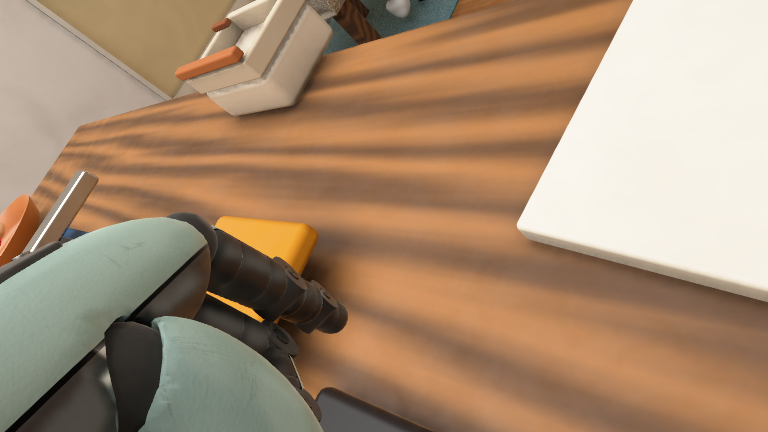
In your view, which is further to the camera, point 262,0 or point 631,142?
point 262,0

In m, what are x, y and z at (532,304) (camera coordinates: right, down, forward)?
(0.070, 0.042, 0.256)

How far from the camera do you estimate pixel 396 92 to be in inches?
16.97

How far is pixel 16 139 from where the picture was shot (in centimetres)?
285.6

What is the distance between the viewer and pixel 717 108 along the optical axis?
9.01 inches

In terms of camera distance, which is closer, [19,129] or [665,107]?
[665,107]

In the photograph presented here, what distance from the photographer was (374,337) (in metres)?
0.311

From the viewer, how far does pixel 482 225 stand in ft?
0.988

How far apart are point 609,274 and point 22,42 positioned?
134.69 inches

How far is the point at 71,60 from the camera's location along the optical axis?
3.012m

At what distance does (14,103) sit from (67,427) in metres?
3.425

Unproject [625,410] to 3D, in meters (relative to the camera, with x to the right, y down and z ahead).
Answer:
(0.092, 0.074, 0.207)

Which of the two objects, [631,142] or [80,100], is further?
[80,100]

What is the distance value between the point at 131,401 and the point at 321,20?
1.750 ft

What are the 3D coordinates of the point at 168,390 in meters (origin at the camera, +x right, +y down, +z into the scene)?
(-0.028, 0.022, 0.070)

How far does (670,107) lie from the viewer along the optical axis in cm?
24.4

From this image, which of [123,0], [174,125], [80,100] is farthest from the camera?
[123,0]

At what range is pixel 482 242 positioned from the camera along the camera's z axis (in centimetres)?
29.5

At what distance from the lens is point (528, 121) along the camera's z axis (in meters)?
0.319

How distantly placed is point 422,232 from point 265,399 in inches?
10.07

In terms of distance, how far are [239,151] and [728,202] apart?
18.46 inches

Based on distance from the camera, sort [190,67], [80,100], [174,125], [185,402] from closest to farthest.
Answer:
[185,402] < [190,67] < [174,125] < [80,100]

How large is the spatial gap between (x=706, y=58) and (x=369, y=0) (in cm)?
246.4
